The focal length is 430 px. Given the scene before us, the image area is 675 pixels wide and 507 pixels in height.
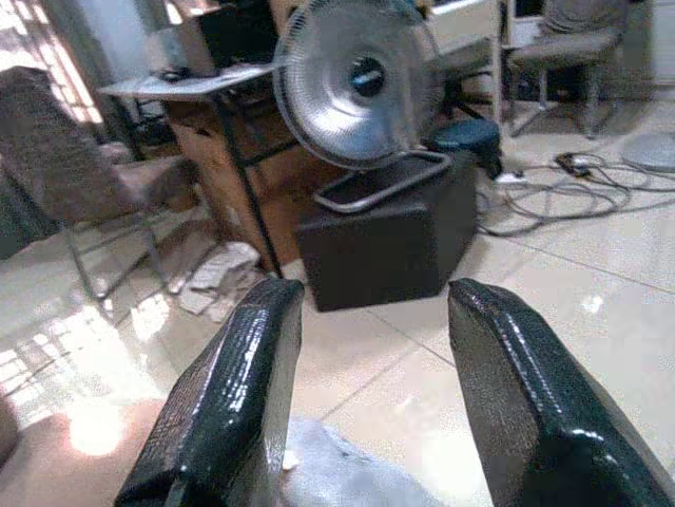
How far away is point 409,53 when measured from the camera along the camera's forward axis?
1.068 meters

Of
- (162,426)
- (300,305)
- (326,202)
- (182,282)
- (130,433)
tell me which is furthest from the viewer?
(182,282)

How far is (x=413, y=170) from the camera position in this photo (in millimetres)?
1199

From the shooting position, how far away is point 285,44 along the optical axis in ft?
3.318

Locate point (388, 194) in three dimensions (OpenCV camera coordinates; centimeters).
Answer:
(12.6, -15.3, 111.4)

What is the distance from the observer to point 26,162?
4.074ft

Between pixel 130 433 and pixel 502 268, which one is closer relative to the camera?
pixel 130 433

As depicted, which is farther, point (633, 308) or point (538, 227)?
point (538, 227)

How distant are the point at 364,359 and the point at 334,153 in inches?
20.45

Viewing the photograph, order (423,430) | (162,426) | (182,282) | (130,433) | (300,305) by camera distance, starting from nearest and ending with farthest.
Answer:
(162,426), (300,305), (130,433), (423,430), (182,282)

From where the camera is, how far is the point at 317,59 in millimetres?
1026

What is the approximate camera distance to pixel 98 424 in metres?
0.614

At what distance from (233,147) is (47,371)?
2.911ft

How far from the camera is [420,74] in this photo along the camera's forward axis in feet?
3.567

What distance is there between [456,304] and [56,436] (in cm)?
72.0

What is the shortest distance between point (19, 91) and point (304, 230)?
2.715ft

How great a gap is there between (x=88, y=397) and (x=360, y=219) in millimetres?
878

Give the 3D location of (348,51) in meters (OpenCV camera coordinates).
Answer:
(0.021, -0.486, 1.028)

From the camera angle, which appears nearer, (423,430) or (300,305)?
(300,305)

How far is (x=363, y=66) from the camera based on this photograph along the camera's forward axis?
1.041 meters

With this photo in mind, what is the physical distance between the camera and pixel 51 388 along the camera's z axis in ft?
4.023

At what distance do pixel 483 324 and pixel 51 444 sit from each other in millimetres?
728

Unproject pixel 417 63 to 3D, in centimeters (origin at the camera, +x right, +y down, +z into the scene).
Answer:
(19.4, -47.9, 108.0)
